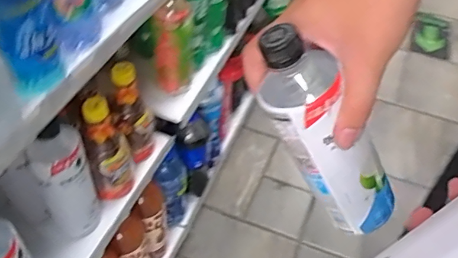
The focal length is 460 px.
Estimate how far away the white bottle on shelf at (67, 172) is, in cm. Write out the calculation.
Endpoints: (47, 126), (80, 237)
Real size ≈ 15.8 cm
Apparent size = √((80 - 47)² + (237 - 126)²) = 116 px
Depth = focal length × real size / apparent size = 460 × 15.8 / 116 = 62.7 cm
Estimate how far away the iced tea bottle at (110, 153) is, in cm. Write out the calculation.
Endpoints: (92, 94), (120, 197)
Real size ≈ 15.6 cm
Apparent size = √((120 - 92)² + (197 - 94)²) = 107 px
Depth = focal length × real size / apparent size = 460 × 15.6 / 107 = 67.1 cm
